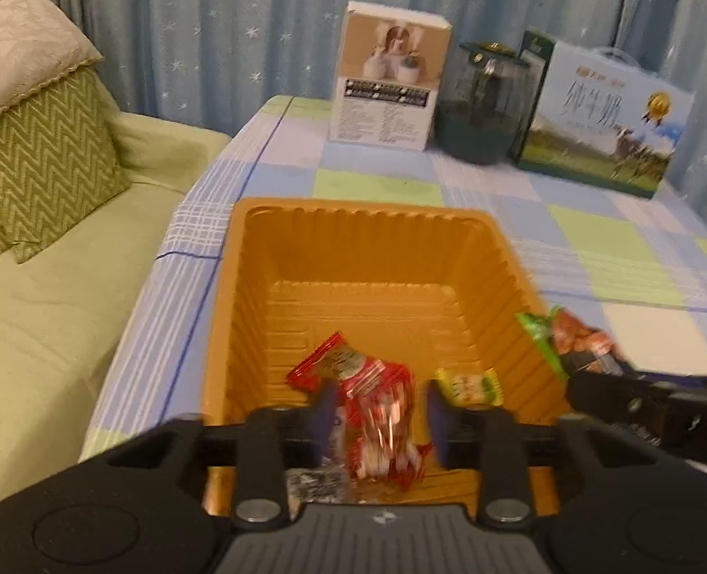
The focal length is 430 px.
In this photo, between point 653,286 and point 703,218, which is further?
point 703,218

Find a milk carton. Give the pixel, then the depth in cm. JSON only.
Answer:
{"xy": [605, 119], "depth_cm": 51.1}

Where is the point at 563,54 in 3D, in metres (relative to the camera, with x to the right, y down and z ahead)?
(0.274, -0.313, 0.458)

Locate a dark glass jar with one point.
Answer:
(483, 107)

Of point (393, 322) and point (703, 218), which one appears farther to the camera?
point (703, 218)

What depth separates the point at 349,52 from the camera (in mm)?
475

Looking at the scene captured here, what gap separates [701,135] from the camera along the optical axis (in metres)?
0.634

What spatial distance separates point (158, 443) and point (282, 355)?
0.215 m

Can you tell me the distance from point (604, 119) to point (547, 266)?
0.295 metres

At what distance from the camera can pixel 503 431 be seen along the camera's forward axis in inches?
3.39

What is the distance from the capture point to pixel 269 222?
1.062 feet

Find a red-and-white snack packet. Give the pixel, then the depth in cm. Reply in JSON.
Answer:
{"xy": [380, 449], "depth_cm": 22.2}

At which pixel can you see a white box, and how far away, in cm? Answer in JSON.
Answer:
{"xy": [389, 79], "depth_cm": 50.1}

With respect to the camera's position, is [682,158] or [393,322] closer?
[393,322]

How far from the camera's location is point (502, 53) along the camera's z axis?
478mm

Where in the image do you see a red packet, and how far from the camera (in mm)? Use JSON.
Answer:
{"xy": [323, 364], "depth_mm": 267}

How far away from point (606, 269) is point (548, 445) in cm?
42.5

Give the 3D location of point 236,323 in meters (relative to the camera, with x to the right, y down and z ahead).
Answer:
(-0.068, 0.021, 0.240)

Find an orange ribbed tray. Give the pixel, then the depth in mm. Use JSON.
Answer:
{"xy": [360, 207], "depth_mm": 331}

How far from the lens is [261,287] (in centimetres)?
32.0

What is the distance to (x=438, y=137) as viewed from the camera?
57.1 cm

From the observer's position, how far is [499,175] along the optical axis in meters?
0.551

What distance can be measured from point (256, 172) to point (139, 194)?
682 millimetres
